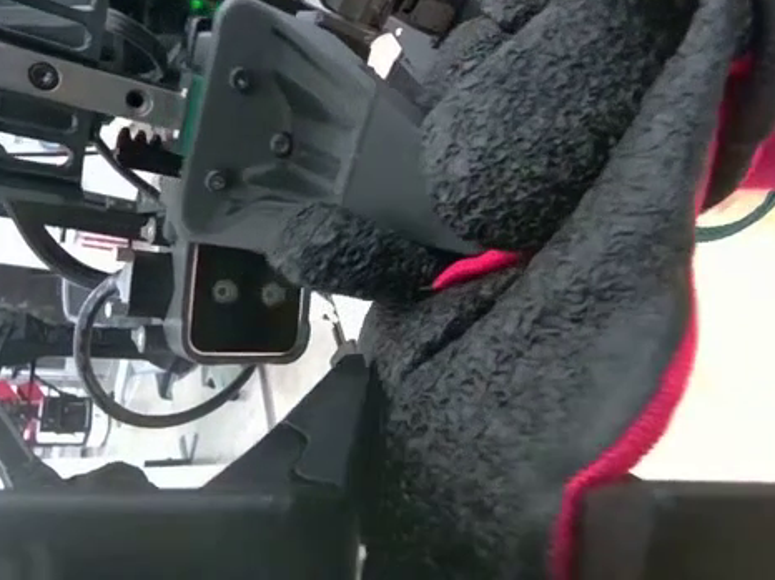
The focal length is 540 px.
From the fingertips, the distance to the glove at column 599, row 281 comes to 0.05 m.
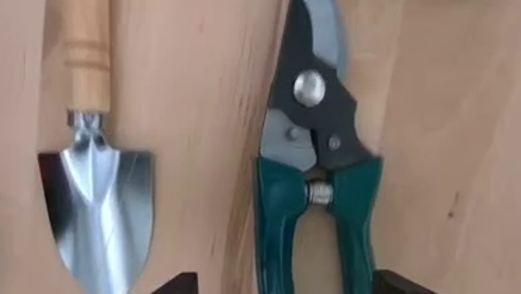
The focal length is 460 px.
From the fingertips, the distance to the wooden-handled trowel at column 97, row 168 comes to 0.11 m.
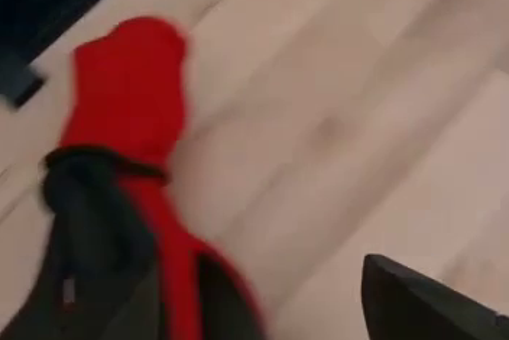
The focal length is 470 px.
From the fingertips, the distance to the glove at column 138, row 207 comes to 0.08 m.
